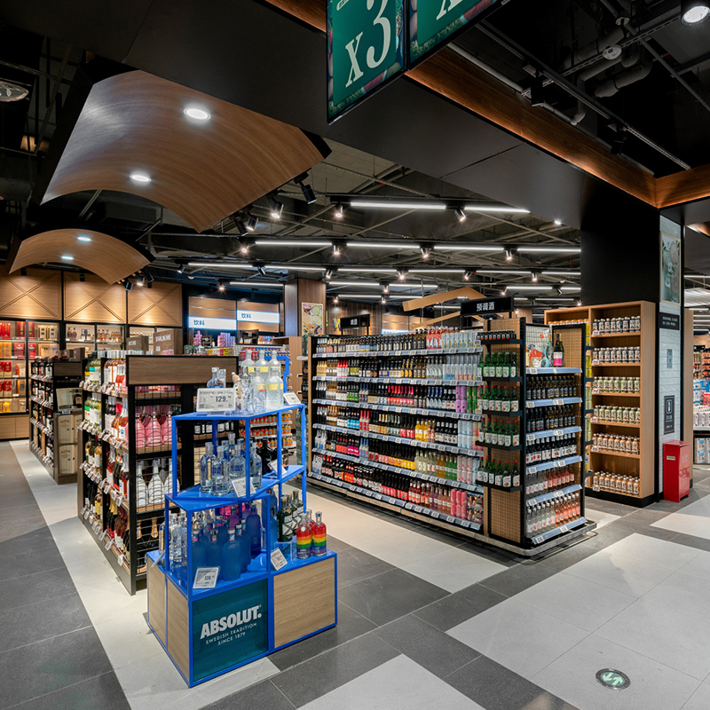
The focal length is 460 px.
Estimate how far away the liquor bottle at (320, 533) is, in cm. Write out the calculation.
Edge pixels: (319, 511), (319, 555)
Real span ≈ 30.7 cm
Apparent span = 555 - 511 = 44 px
Depth = focal length · real span / apparent span = 460 · 30.7 / 44 = 321.0 cm
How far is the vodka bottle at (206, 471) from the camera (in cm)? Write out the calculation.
Edge pixels: (208, 442), (205, 493)
Real span ≈ 32.9 cm
Apparent span = √((208 - 205)² + (493 - 442)²) = 51 px
Depth = focal length · real span / apparent span = 460 · 32.9 / 51 = 296.7 cm
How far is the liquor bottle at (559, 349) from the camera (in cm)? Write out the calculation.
Edge pixels: (558, 332), (558, 366)
Real span ≈ 35.9 cm
Apparent span = 366 - 332 = 34 px
Depth = focal length · real span / apparent span = 460 · 35.9 / 34 = 485.7 cm
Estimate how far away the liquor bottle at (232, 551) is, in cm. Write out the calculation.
Edge pixels: (230, 529), (231, 580)
Real span ≈ 31.9 cm
Apparent span = √((231 - 230)² + (580 - 529)²) = 51 px
Depth = focal length · real span / apparent span = 460 · 31.9 / 51 = 287.7 cm
